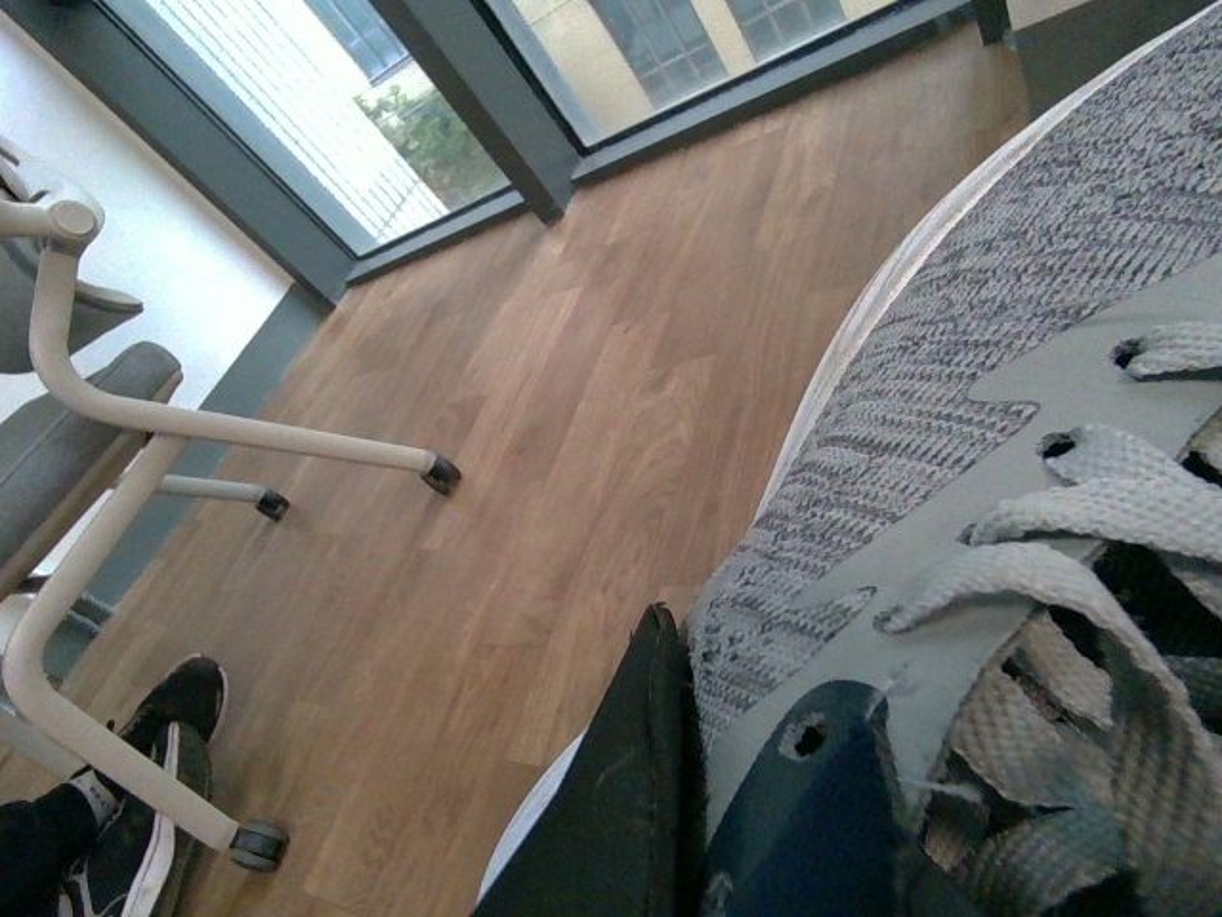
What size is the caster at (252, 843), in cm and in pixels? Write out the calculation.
True size ≈ 5.5 cm
Edge pixels: (236, 837), (282, 855)
Size in the image = √((282 − 236)² + (855 − 837)²) = 49 px
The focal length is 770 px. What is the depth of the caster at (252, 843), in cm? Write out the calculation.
Depth = focal length × true size ÷ size in the image = 770 × 5.5 ÷ 49 = 86.4 cm
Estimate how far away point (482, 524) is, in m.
1.024
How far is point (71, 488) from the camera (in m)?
0.717
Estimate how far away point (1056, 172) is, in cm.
11.0
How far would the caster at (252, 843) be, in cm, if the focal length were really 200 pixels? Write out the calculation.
Depth = focal length × true size ÷ size in the image = 200 × 5.5 ÷ 49 = 22.4 cm
